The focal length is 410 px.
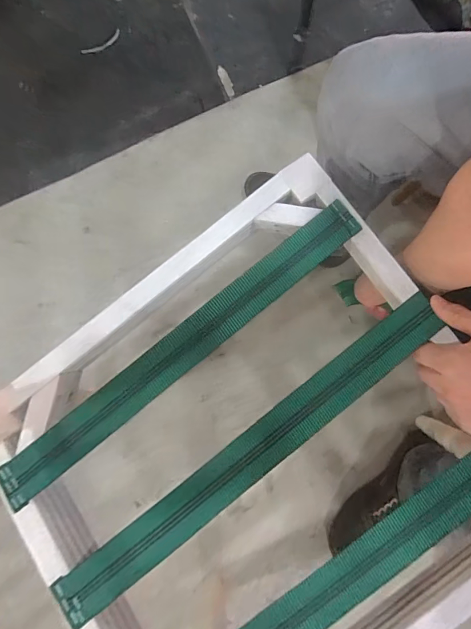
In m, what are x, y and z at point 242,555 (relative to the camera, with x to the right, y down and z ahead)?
(0.026, 0.426, 0.852)

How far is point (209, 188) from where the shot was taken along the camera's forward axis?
898 millimetres

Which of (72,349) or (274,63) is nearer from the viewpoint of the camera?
(72,349)

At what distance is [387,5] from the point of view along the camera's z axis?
0.924 metres

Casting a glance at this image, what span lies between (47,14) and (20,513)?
110.9 centimetres

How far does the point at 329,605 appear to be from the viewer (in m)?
0.428

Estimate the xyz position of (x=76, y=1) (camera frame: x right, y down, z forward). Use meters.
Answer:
(-0.400, -0.790, 0.971)

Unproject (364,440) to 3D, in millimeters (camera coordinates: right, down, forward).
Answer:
(259, 236, 828)

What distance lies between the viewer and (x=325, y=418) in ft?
1.430

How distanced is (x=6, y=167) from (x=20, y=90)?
189 mm

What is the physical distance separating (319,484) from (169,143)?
0.789 m

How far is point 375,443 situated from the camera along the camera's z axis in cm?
82.7

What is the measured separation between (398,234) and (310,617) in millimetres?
686

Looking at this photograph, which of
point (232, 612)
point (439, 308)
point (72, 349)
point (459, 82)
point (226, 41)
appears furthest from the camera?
point (226, 41)

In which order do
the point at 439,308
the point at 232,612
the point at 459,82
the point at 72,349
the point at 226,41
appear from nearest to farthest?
the point at 459,82 < the point at 439,308 < the point at 72,349 < the point at 232,612 < the point at 226,41

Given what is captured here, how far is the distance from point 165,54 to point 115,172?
1.078 ft

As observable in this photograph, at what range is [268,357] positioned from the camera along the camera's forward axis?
88.8 centimetres

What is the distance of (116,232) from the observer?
3.029 ft

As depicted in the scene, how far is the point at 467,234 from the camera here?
13.45 inches

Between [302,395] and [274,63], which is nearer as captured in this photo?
[302,395]

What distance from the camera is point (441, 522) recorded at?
0.416 metres

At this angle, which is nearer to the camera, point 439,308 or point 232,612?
point 439,308

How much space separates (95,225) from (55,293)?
0.548ft
